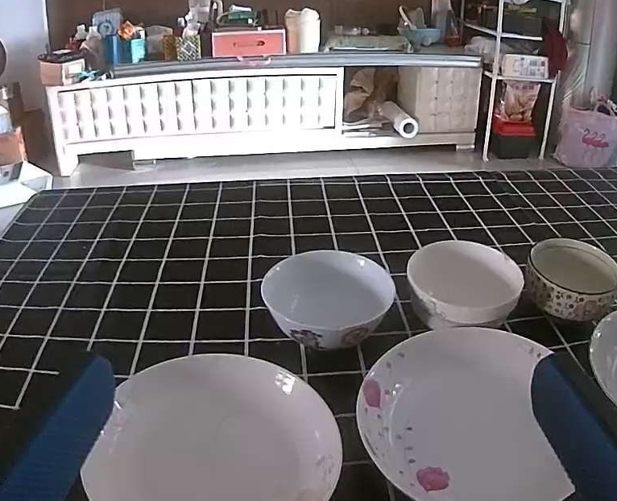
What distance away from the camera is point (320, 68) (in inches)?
68.99

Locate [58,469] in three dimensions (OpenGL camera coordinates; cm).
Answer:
(-5.0, -4.5, -8.3)

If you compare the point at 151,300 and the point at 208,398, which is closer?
the point at 208,398

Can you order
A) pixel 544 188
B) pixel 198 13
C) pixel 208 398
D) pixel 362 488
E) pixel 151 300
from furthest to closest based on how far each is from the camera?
1. pixel 198 13
2. pixel 544 188
3. pixel 151 300
4. pixel 208 398
5. pixel 362 488

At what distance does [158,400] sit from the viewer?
360 millimetres

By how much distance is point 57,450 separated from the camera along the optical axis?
3.31 inches

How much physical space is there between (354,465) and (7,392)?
305 millimetres

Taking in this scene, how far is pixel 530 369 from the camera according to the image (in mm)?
378

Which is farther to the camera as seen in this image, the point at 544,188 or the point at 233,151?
the point at 233,151

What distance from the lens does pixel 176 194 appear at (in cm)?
70.9

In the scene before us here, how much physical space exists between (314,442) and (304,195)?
437 mm

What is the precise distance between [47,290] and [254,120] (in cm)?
143.3

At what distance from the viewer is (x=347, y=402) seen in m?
0.388

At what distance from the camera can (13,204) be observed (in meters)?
1.585

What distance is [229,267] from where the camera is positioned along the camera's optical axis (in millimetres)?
554

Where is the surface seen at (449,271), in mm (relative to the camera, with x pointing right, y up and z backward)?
(140, -23, -481)

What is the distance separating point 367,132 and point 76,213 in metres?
1.462

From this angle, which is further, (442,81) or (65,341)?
(442,81)

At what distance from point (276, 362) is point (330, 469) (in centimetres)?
14.0

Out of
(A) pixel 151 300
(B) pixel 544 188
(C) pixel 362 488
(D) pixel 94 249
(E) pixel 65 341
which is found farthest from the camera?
(B) pixel 544 188

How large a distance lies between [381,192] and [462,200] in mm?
121

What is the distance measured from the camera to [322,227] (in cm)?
62.9

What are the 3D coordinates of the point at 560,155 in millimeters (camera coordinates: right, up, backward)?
(1113, 405, -1951)
